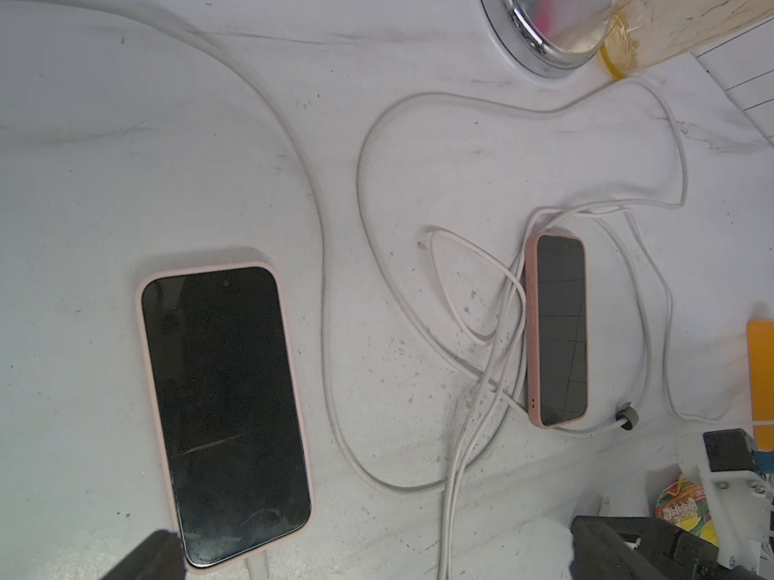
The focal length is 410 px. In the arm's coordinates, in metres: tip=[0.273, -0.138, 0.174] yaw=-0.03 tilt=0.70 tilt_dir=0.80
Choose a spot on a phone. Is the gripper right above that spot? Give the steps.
Phone: pixel (218, 358)
Going straight down, the gripper lands at: (223, 415)
Offset right in the image ~ -0.003 m
Offset up in the image ~ 0.029 m
Image right, in the arm's axes = (cos(yaw), sin(yaw)) = (cos(-0.03), sin(-0.03)) = (1.000, -0.030)
Image up, in the arm's axes = (-sin(yaw), cos(yaw)) = (0.030, 1.000)
Move = offset right * image right + offset up * image up = -0.003 * (1.000, -0.030) + 0.029 * (0.030, 1.000) = (-0.002, 0.029) m
New position = tip + move = (0.273, -0.138) + (-0.002, 0.029) = (0.271, -0.109) m
Distance to move = sqrt((-0.002)**2 + 0.029**2) = 0.029 m
Lined up (within 0.02 m)? 0.029 >= 0.02, so no
